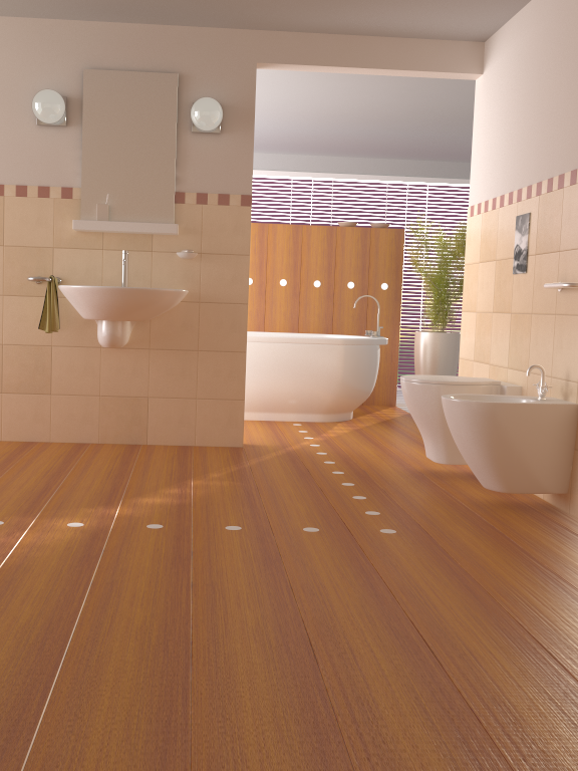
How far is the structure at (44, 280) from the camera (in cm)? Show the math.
Edges: (27, 278), (61, 281)
Actual span ≈ 18.0 cm
Apparent span = √((61 - 27)² + (281 - 278)²) = 34 px
Focal length ≈ 890 px
Distance from the camera = focal length · actual span / apparent span = 890 · 18.0 / 34 = 471.2 cm
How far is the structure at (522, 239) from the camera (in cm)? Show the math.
Edges: (523, 214), (519, 273)
Actual span ≈ 28.1 cm
Apparent span = √((523 - 519)² + (273 - 214)²) = 59 px
Distance from the camera = focal length · actual span / apparent span = 890 · 28.1 / 59 = 423.9 cm
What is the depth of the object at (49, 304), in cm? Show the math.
Edges: (56, 278), (45, 332)
Actual span ≈ 29.2 cm
Apparent span = √((56 - 45)² + (332 - 278)²) = 55 px
Distance from the camera = focal length · actual span / apparent span = 890 · 29.2 / 55 = 472.5 cm
